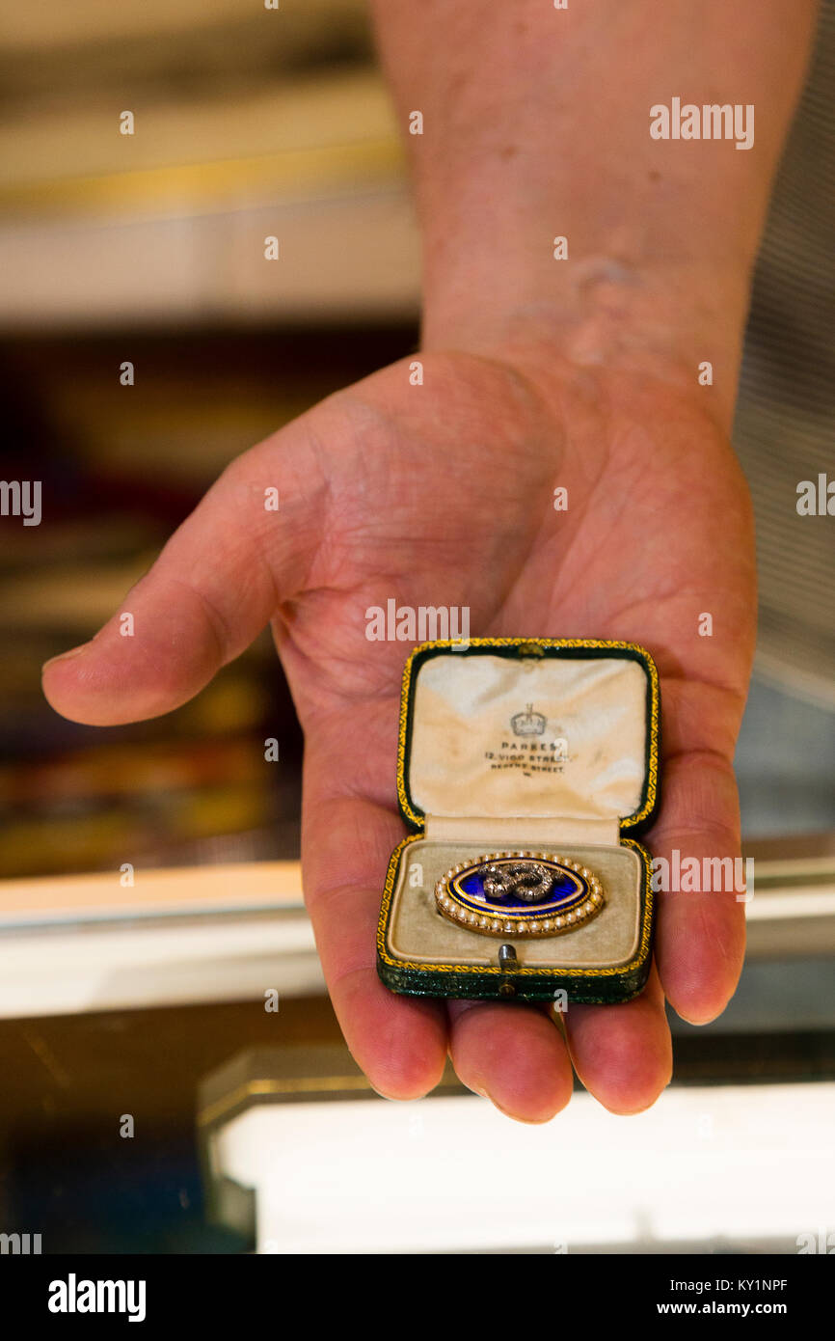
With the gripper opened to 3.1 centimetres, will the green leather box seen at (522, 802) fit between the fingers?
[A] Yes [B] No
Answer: B
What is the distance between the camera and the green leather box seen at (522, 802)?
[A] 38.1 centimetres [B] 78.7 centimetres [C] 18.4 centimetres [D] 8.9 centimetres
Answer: A
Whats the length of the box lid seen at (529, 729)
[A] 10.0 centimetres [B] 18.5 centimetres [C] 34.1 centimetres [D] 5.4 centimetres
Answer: D
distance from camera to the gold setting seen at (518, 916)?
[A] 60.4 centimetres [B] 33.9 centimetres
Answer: B
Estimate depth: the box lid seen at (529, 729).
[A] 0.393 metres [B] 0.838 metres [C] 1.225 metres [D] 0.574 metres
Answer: A
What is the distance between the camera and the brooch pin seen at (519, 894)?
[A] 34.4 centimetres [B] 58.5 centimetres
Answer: A
